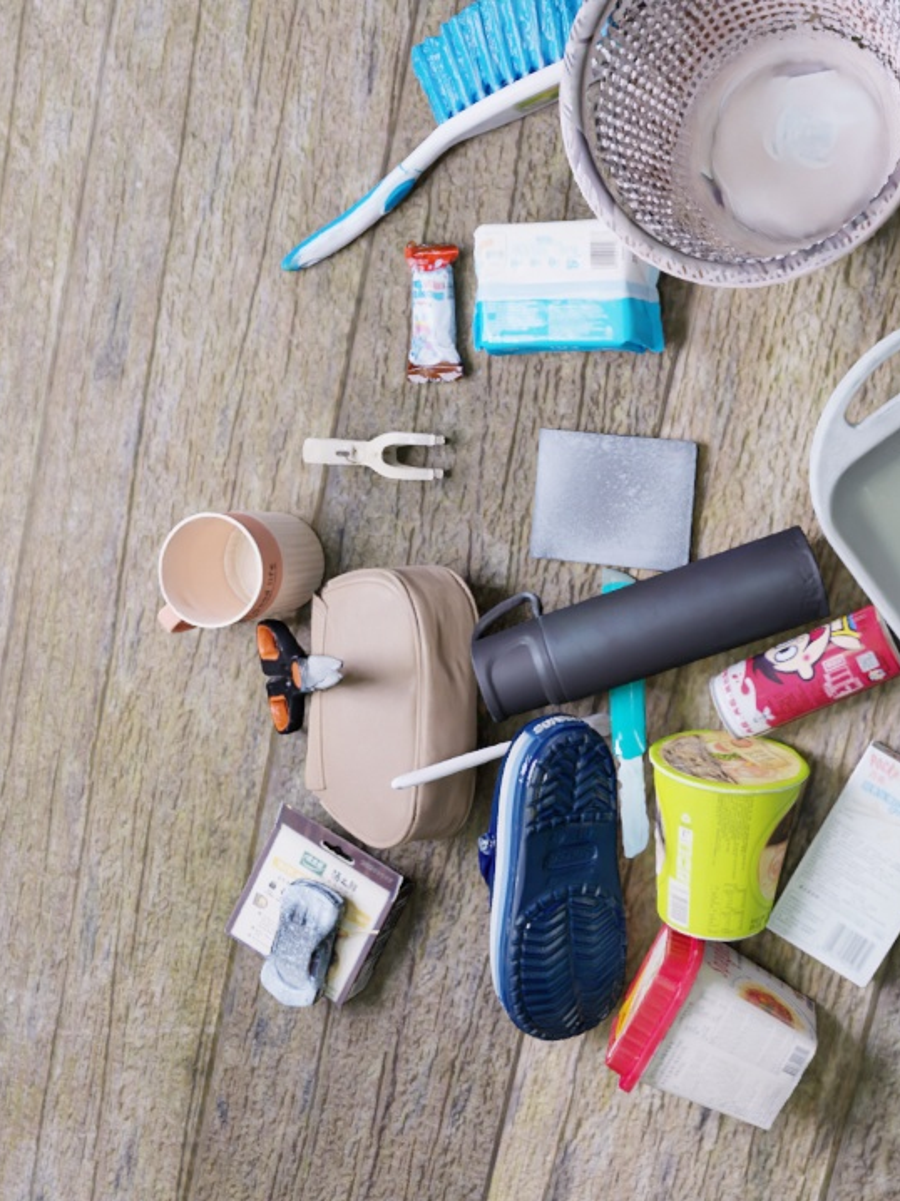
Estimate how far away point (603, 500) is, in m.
1.105
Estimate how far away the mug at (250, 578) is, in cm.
114.8
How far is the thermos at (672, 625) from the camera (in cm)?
106.2
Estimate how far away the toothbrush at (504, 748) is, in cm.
108.9
